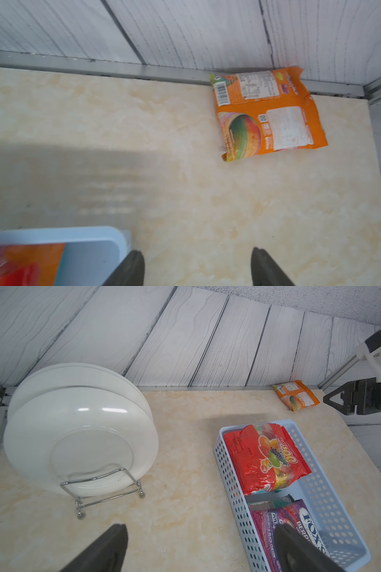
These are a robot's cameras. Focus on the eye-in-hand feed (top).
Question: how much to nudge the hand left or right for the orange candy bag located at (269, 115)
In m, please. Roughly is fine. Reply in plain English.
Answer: Compared with the fingertips, the orange candy bag located at (269, 115) sits off to the side by 0.10 meters right.

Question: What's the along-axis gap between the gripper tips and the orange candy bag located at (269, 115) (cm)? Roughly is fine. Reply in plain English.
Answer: Counting only the direction the gripper points, the orange candy bag located at (269, 115) is ahead of the jaw tips by 21 centimeters.

